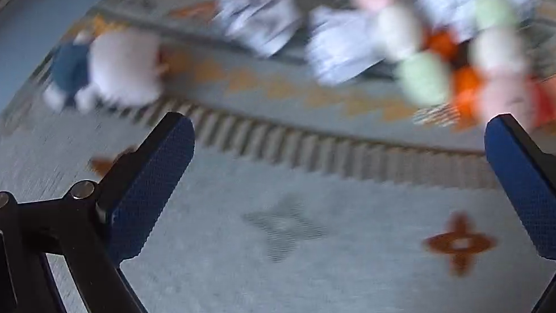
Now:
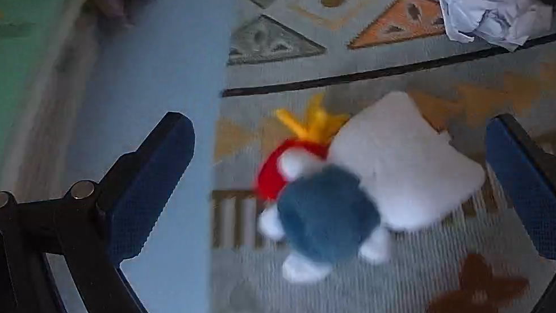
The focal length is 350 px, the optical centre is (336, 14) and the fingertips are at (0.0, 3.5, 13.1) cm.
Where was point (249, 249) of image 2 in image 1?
[43, 82]
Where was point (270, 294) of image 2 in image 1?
[35, 107]
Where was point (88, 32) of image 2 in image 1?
out of view
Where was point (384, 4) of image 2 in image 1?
out of view
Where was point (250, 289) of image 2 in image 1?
[31, 102]
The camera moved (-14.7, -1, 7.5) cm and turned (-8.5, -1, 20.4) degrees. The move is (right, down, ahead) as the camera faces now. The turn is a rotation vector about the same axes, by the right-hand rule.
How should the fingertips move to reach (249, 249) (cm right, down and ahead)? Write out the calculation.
In image 1: (43, 82)
Lens distortion: too large to triangulate
Estimated depth ~ 12.6 cm
Right of the camera ~ -3.9 cm
Down from the camera ~ 10.4 cm
From the fingertips = (right, down, depth) - fingertips = (-3.9, 10.4, 12.6) - (0.0, 3.5, 13.1) = (-3.9, 6.9, -0.5) cm
Between the fingers? no
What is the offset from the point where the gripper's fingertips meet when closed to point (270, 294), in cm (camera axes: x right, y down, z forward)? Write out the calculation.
In image 1: (35, 107)
Lens distortion: too large to triangulate
Estimated depth ~ 11.1 cm
Right of the camera ~ -2.8 cm
Down from the camera ~ 11.9 cm
From the fingertips = (right, down, depth) - fingertips = (-2.8, 11.9, 11.1) - (0.0, 3.5, 13.1) = (-2.8, 8.4, -2.0) cm
Between the fingers? no
